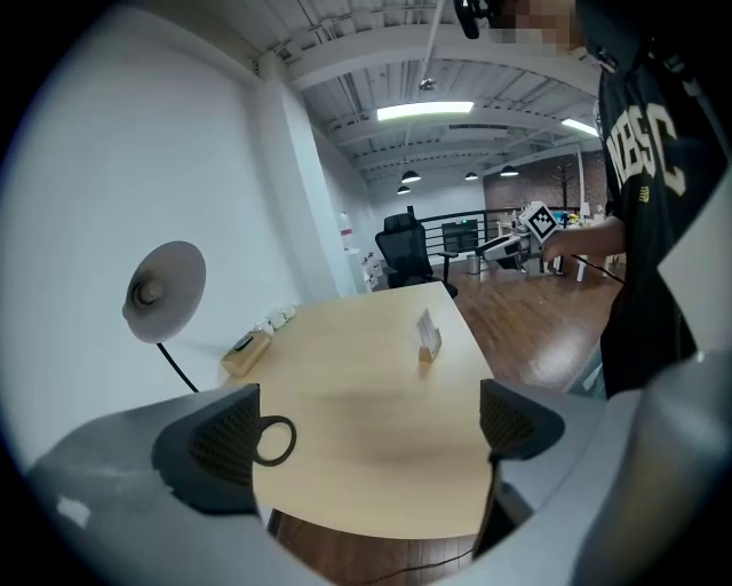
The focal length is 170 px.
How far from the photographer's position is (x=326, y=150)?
7.339ft

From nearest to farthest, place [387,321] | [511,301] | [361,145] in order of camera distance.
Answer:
1. [387,321]
2. [511,301]
3. [361,145]

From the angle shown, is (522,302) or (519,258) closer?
(519,258)

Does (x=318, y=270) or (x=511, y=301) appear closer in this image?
(x=318, y=270)

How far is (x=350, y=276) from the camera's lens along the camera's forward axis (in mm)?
1830

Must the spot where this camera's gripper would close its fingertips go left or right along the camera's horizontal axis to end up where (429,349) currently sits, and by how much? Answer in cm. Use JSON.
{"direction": "right", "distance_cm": 15.5}

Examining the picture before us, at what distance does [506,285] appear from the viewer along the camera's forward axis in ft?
6.77

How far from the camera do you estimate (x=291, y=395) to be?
0.47m

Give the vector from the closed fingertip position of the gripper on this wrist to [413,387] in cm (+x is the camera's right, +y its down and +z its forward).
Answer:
(10.2, 17.4, 30.6)

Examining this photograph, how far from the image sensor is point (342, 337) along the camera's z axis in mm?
696

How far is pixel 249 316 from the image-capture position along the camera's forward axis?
2.605ft

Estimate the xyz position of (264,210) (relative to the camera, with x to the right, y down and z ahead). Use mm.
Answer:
(-710, -600, 976)

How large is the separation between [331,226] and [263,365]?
128.4 centimetres

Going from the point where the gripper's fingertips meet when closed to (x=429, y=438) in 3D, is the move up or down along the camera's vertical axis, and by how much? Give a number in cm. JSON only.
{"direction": "down", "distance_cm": 23.2}

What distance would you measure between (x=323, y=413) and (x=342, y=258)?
4.807ft

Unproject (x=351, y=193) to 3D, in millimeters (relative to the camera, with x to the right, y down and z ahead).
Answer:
(-423, -2301, 3412)

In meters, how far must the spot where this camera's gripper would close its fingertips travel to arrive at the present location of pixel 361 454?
0.33

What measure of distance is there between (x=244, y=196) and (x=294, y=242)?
50.2 centimetres

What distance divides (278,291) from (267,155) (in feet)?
3.40

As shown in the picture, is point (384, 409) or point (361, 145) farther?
point (361, 145)

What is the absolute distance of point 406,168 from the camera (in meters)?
4.74

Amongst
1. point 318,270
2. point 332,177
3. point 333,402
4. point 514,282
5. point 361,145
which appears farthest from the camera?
point 361,145

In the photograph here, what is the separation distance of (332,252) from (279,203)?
574mm

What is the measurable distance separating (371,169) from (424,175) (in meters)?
1.76

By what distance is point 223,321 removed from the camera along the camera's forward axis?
0.64 m

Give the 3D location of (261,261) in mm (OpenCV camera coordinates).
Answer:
(-658, -230, 927)

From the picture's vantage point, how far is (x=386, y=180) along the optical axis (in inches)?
194.97
